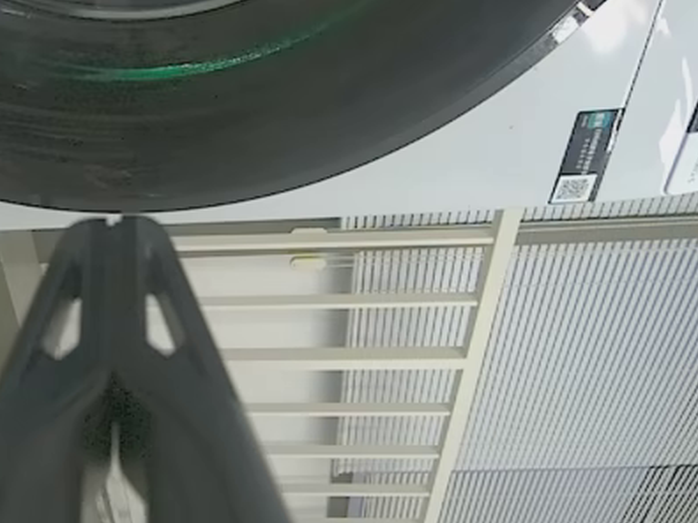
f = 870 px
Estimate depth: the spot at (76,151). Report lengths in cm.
40.2 cm
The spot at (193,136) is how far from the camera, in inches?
16.4 in
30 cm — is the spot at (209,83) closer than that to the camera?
no
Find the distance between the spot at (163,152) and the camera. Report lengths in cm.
41.6 cm
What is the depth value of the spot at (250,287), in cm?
184.9 cm
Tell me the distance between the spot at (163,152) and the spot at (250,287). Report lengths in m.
1.442 m
